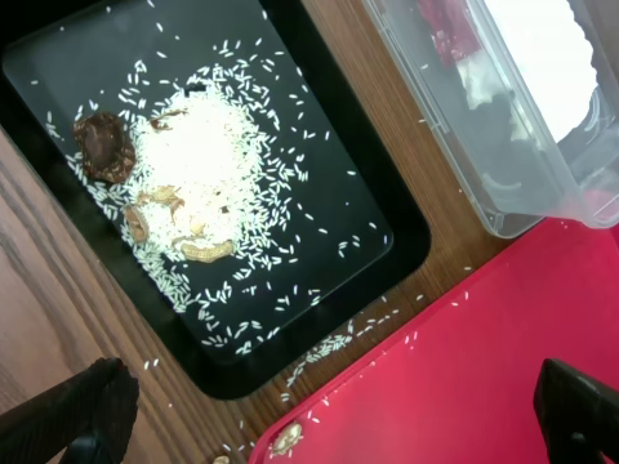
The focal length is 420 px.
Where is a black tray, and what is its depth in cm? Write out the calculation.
Pixel: (7, 44)
Edges: (72, 219), (319, 35)
Span in pixels = sqrt((319 - 72)^2 + (219 - 35)^2) = 308 px
Actual span ≈ 19.5 cm
Depth = focal length * actual span / span in pixels = 420 * 19.5 / 308 = 26.6 cm
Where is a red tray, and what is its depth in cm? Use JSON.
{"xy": [428, 404], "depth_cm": 34.7}
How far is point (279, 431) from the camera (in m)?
0.31
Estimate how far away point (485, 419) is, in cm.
36.5
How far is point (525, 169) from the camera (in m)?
0.29
